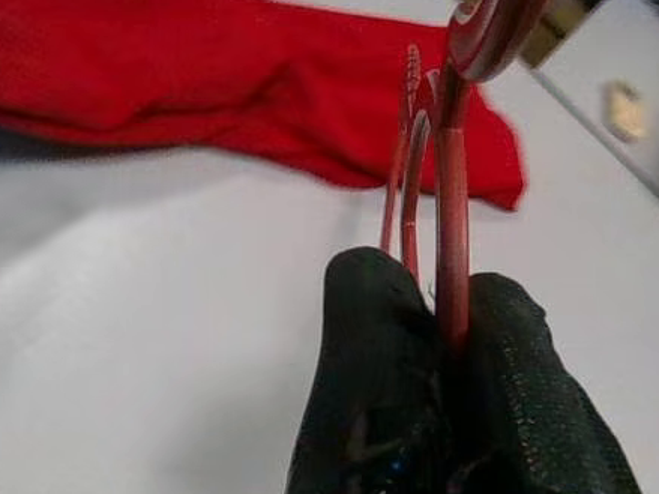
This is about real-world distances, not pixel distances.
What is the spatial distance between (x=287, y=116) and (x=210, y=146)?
0.06 m

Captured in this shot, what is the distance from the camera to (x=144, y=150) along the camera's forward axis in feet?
1.28

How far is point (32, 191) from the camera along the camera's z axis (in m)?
0.34

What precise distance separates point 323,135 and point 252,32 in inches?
3.51

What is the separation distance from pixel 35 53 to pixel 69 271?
0.12 metres

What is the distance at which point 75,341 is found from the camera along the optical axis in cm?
31.2

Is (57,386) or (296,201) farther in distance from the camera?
(296,201)

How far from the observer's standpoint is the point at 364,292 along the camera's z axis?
7.7 centimetres

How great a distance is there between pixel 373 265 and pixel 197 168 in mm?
335

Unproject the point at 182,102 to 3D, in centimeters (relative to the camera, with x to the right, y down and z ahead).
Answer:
(-8.7, -8.5, 37.1)

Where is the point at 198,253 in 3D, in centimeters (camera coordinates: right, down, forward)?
(-7.6, 0.4, 36.7)

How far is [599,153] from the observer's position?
0.69 m

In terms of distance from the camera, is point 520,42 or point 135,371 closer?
point 520,42

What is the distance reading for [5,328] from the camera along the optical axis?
0.30 metres

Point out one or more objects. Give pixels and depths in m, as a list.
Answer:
- red garment [174,50]: 0.379 m

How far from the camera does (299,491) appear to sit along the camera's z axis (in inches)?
2.40

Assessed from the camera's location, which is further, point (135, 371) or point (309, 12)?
point (309, 12)

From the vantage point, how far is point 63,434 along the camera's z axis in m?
0.29
